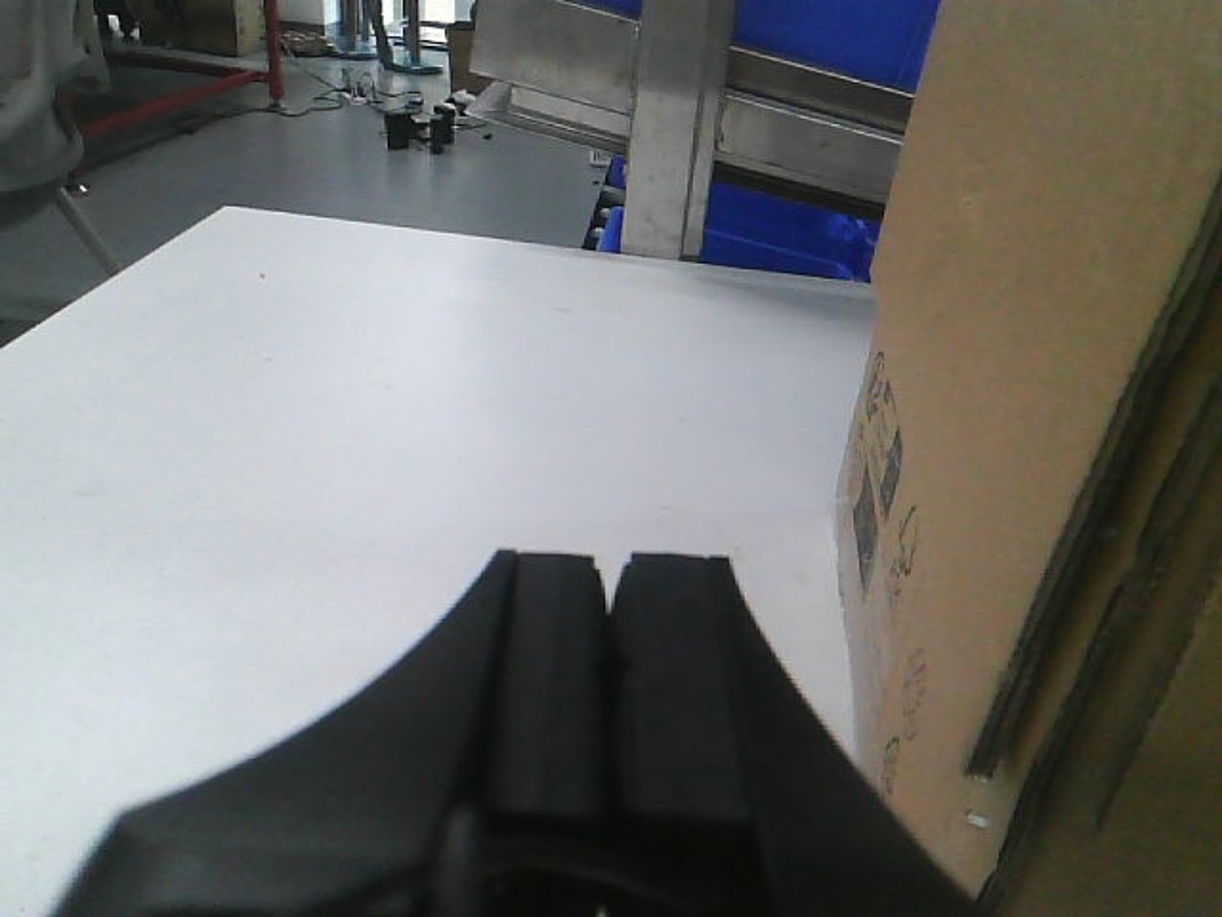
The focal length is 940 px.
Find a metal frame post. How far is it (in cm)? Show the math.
Pixel: (678, 115)
Edges: (633, 121), (712, 131)
Span in the image = sqrt((712 - 633)^2 + (131 - 121)^2) = 80 px
Real span: about 6.1 cm
Depth = focal length * real span / span in the image = 940 * 6.1 / 80 = 71.7 cm
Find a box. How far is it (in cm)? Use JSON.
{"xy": [1051, 383], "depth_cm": 16.5}
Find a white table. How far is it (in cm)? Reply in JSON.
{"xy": [384, 423], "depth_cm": 48.6}
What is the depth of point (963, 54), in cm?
26.5
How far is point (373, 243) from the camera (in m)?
0.710
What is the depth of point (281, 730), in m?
0.303
